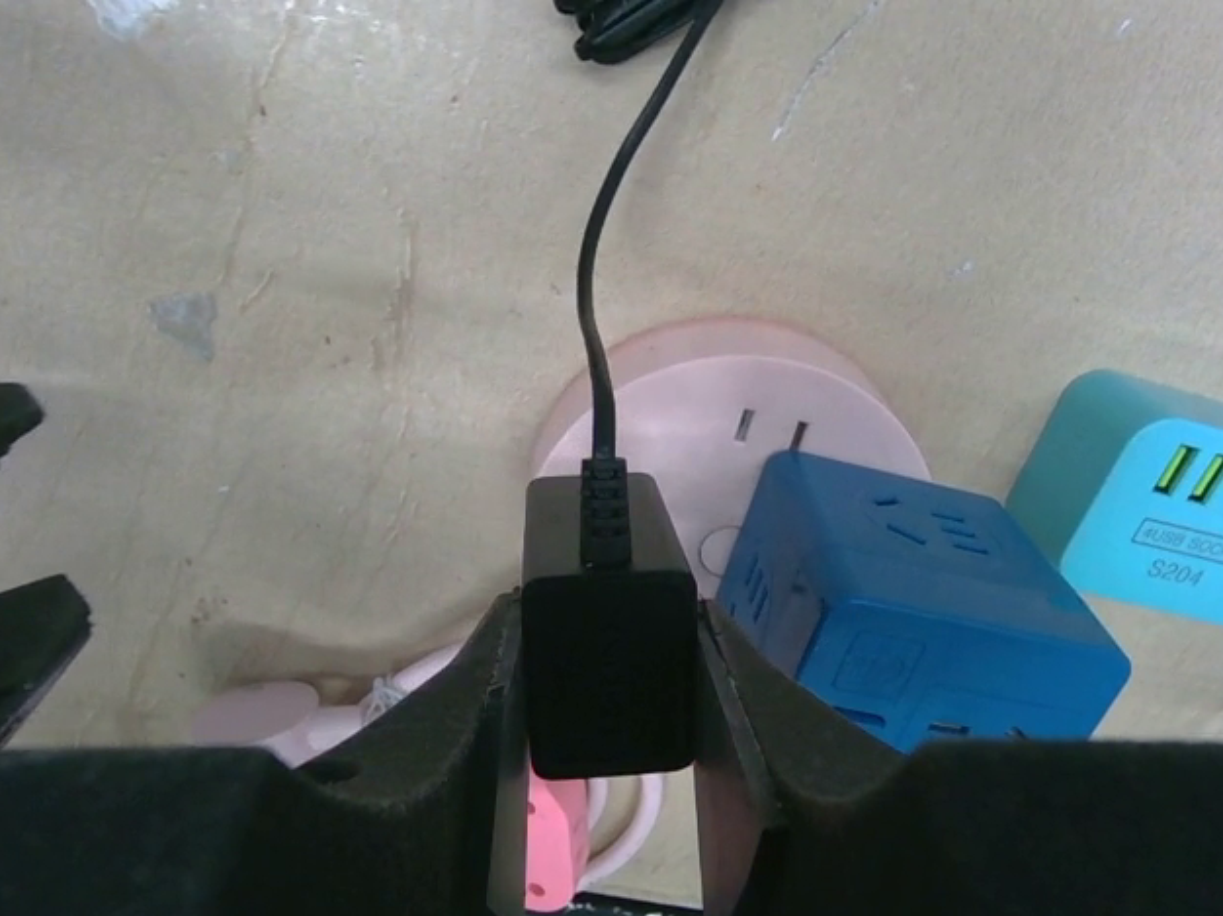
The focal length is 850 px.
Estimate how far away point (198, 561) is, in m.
0.238
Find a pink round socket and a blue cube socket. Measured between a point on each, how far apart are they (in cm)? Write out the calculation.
Pink round socket: pixel (737, 389), depth ≈ 18.9 cm
Blue cube socket: pixel (891, 590), depth ≈ 14.8 cm
Offset across the image ≈ 4.5 cm
Depth offset = 18.9 - 14.8 = 4.1 cm
Distance = √(offset across the image² + depth offset²) = √(4.5² + 4.1²) = 6.1 cm
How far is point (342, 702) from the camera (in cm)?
25.7
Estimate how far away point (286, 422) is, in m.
0.219
